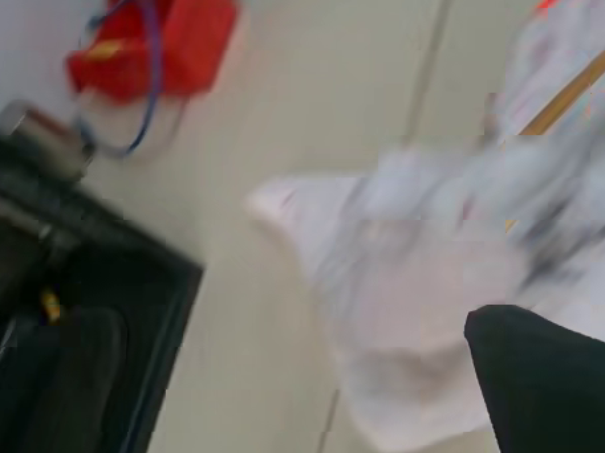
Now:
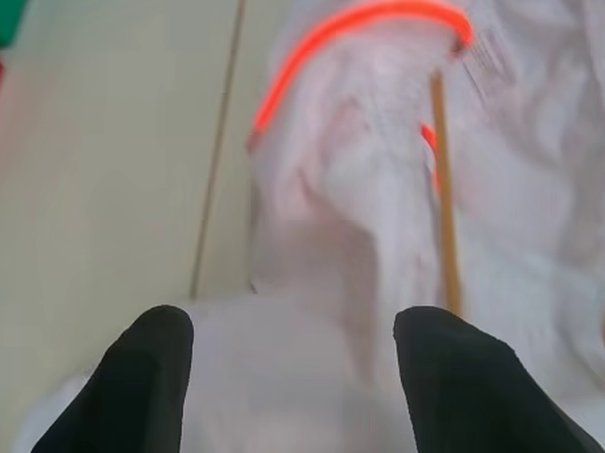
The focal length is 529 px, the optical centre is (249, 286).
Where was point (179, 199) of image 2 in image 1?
[384, 125]
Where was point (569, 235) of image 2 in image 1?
out of view
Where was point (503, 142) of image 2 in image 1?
out of view
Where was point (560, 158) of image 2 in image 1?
out of view
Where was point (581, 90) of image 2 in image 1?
out of view
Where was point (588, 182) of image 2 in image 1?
out of view
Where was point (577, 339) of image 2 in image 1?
out of view
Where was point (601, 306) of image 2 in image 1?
out of view
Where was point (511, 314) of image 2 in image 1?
out of view
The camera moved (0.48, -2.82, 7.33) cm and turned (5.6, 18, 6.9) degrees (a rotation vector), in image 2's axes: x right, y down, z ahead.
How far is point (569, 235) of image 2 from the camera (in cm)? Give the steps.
Match in image 1: out of view, so can't triangulate
Depth by eye ≈ 23.5 cm
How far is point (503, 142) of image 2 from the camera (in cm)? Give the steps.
Match in image 1: out of view, so can't triangulate
Depth by eye ≈ 26.7 cm
